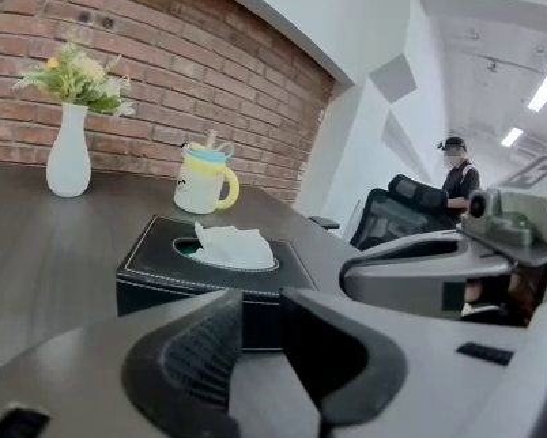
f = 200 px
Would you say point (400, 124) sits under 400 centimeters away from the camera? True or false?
True.
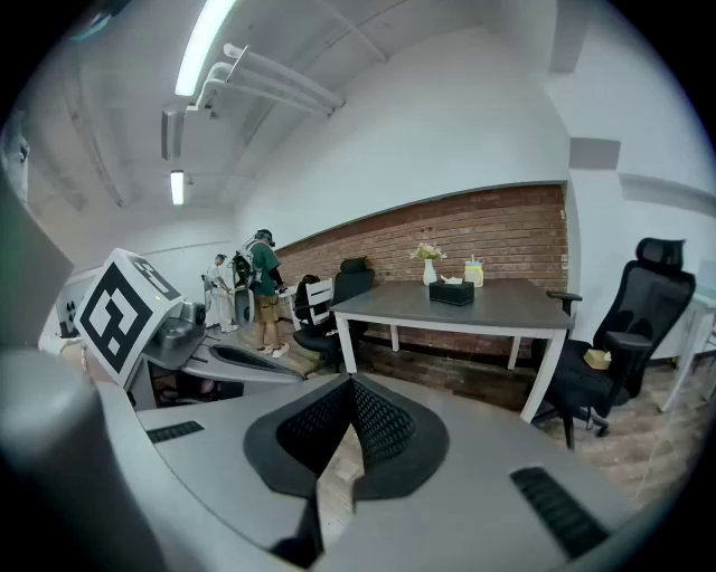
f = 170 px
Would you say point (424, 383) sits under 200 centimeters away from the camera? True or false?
True.
